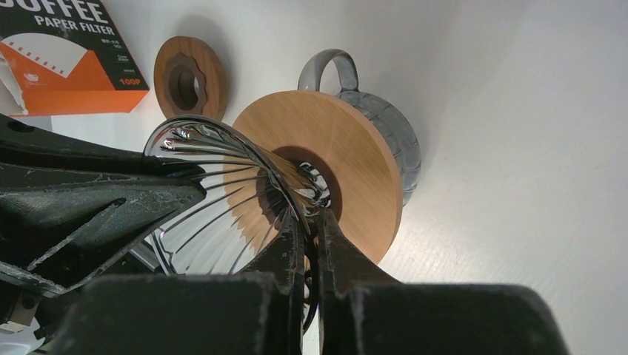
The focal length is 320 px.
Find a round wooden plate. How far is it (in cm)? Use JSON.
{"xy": [304, 125], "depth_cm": 17.1}
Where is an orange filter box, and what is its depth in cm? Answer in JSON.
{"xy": [70, 73], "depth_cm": 32.8}
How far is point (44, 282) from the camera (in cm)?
14.5
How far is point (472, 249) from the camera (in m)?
0.251
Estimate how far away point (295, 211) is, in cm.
12.1
